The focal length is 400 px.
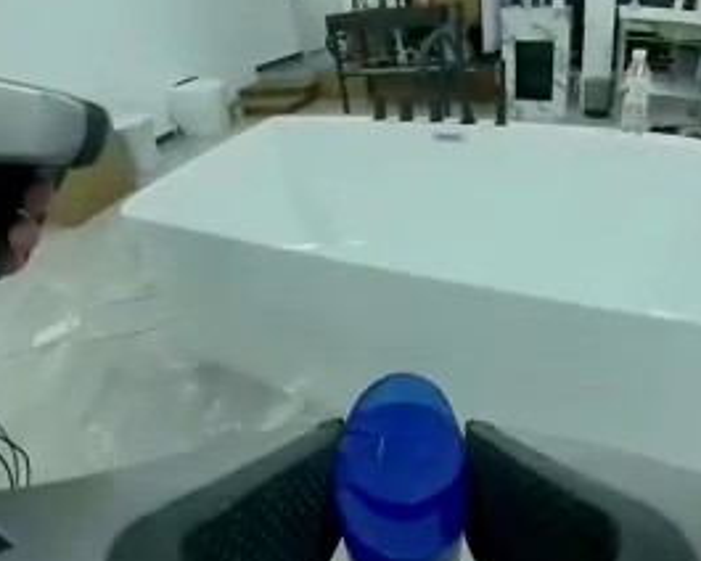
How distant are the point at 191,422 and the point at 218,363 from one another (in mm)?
217

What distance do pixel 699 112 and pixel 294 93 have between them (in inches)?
140.95

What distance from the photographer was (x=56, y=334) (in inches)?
61.03

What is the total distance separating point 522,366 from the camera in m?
0.622

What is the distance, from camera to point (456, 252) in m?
1.307

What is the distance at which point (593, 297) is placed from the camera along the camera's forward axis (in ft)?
1.598

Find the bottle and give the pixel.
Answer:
(400, 530)

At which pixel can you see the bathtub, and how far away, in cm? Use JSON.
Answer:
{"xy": [464, 226], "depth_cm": 123.6}

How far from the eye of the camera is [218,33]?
372.0cm

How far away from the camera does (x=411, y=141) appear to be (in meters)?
1.156

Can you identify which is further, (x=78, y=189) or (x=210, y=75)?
(x=210, y=75)

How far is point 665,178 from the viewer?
779 millimetres

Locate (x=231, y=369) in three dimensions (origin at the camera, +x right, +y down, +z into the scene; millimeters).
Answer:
(-380, 284, 1274)

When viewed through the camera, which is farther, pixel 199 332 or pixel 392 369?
pixel 199 332

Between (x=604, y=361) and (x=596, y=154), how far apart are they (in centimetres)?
63.4

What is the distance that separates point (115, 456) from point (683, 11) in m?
3.774

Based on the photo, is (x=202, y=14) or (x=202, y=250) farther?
(x=202, y=14)

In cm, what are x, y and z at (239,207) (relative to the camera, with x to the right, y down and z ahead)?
(-37.9, -24.0, 133.2)

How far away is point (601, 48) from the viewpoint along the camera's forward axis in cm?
223.5
